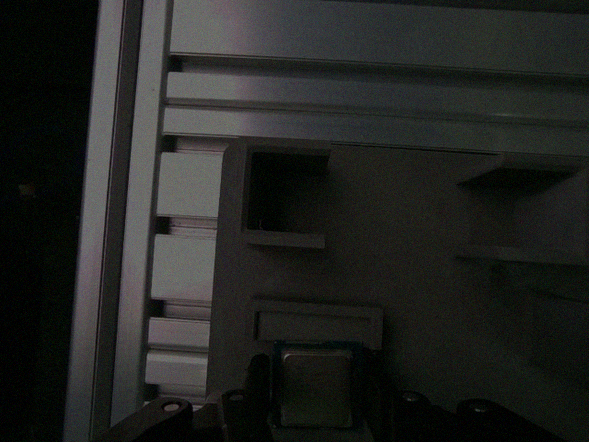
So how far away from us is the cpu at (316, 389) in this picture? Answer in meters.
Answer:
0.145
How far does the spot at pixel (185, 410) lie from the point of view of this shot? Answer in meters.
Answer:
0.098
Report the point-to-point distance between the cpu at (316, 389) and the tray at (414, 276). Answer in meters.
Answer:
0.066
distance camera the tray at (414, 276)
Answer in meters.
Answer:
0.167
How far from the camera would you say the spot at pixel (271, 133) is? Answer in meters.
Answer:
0.179
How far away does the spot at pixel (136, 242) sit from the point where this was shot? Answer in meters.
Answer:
0.177
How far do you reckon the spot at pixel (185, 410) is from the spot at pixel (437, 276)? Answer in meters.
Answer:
0.120
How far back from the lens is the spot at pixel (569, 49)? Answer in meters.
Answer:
0.176
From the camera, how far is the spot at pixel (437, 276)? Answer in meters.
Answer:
0.166
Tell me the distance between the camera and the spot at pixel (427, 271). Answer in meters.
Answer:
0.167
